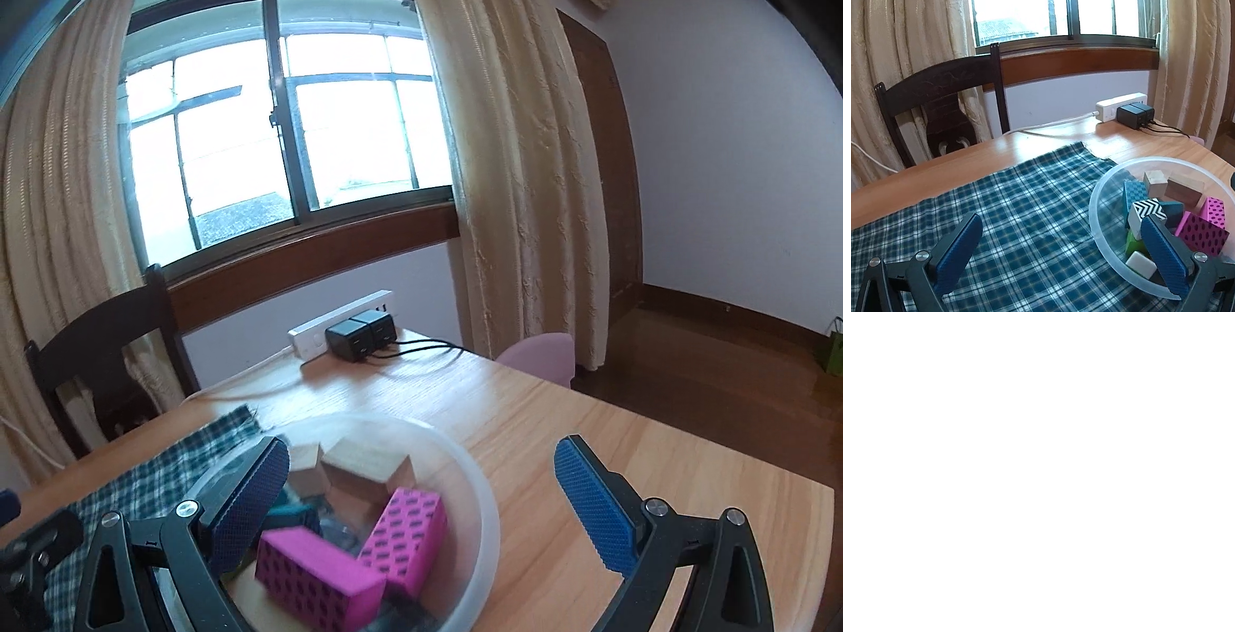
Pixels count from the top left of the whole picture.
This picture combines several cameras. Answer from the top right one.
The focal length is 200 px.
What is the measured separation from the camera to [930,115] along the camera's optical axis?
0.519 m

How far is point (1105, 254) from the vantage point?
0.530ft

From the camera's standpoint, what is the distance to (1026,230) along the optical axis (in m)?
0.239

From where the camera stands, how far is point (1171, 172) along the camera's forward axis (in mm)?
258

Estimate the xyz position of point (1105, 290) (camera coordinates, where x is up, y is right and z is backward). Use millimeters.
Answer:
(-139, 61, -159)

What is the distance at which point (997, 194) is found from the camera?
0.998ft

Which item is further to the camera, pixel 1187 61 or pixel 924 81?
pixel 1187 61

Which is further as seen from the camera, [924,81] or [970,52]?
[970,52]

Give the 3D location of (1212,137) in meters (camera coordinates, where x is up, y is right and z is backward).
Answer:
(0.150, 1.287, -1.071)

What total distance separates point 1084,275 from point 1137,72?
38.07 inches

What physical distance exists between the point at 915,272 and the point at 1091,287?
17.4 centimetres

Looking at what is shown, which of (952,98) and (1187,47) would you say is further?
(1187,47)

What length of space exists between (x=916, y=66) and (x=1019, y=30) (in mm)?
485

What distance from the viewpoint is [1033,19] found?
0.717m

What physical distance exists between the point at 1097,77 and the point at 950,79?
62.3 cm

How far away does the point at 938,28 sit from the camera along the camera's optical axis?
1.374ft

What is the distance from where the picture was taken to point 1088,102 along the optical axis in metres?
0.866
